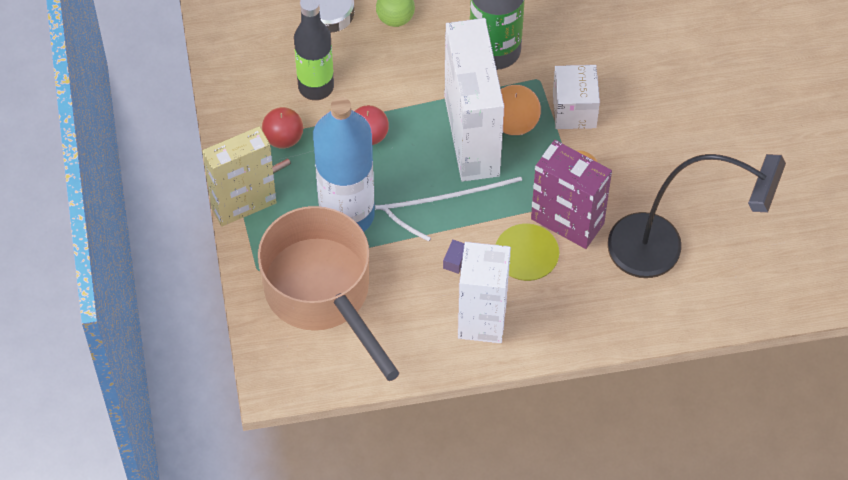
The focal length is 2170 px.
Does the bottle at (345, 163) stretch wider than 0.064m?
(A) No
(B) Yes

(B) Yes

